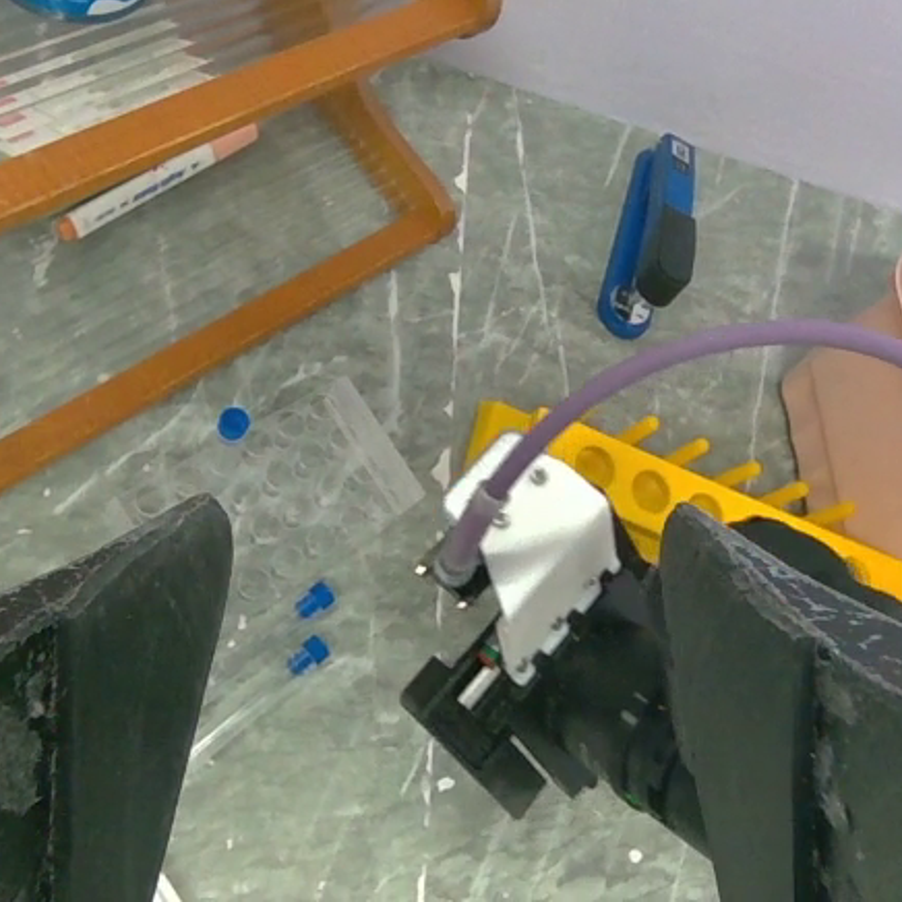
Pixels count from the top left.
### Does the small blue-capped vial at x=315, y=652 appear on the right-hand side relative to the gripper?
no

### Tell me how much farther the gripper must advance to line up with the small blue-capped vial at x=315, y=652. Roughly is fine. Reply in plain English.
About 0.10 metres along the axis.

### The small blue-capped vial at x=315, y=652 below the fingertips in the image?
Yes.

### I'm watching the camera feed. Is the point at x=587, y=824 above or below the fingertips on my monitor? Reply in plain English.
In the shot, the point at x=587, y=824 is below the fingertips.

